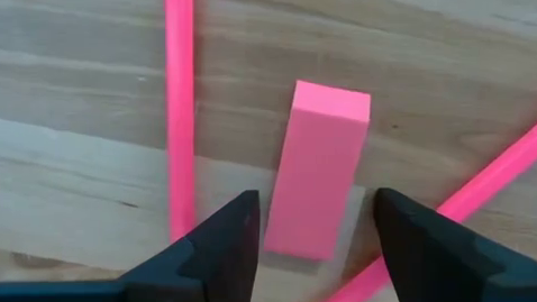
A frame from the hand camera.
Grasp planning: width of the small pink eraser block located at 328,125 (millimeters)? Around 20 mm
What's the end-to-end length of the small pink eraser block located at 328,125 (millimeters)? Around 50 mm
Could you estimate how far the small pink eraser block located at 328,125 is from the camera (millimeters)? Around 91 mm
